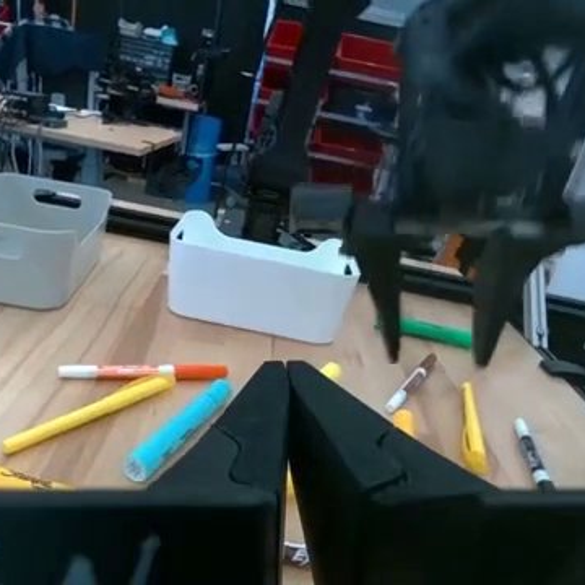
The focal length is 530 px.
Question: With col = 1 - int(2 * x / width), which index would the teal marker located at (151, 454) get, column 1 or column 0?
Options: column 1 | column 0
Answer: column 1

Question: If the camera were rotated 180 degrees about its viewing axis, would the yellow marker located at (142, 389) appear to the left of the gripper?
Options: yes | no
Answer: no

